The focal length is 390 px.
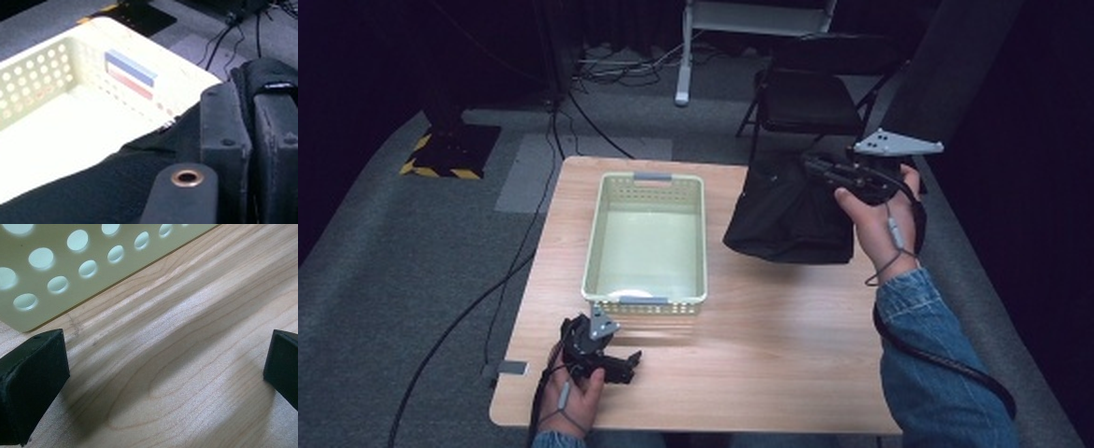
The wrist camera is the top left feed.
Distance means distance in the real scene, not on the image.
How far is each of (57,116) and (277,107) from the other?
443 millimetres

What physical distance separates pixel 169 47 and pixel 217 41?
224 mm

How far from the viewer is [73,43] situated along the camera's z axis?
49.9cm

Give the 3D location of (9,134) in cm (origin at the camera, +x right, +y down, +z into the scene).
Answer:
(-16.2, 2.5, 48.8)

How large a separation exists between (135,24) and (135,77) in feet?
4.64

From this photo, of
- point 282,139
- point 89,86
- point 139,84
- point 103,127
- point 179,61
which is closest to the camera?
point 282,139

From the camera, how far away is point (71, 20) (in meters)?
1.87

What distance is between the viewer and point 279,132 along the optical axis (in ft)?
0.26

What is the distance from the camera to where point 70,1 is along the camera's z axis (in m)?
1.97

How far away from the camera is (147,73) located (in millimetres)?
433

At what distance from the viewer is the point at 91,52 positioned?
1.599ft

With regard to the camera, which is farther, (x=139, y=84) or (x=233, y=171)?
(x=139, y=84)

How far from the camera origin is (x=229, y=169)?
77mm

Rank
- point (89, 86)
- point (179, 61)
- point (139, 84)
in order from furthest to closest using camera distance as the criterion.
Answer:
point (179, 61)
point (89, 86)
point (139, 84)

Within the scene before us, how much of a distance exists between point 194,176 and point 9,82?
17.03 inches

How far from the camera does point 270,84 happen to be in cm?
10.1

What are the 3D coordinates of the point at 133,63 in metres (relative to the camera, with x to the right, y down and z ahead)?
(-0.016, -0.056, 0.447)

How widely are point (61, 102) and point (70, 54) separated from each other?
64 millimetres

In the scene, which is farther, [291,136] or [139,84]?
[139,84]

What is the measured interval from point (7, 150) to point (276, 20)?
167.6cm

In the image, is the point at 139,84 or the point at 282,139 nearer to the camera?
the point at 282,139

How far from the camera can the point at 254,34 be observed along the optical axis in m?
1.78

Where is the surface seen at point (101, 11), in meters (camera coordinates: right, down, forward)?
(-0.222, -0.488, 1.895)
